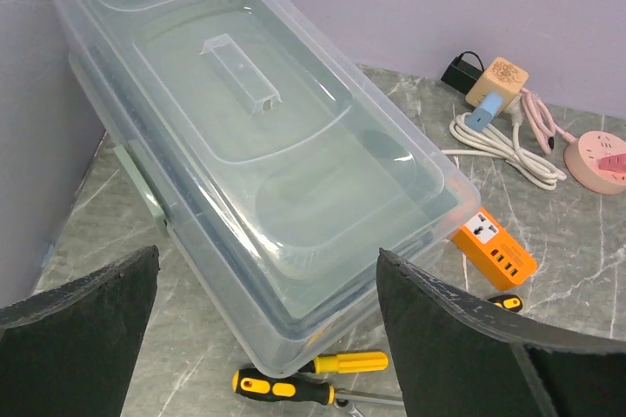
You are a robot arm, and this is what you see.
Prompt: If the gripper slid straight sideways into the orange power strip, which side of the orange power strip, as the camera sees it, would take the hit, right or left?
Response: Left.

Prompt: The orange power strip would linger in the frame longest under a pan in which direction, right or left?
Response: Right.

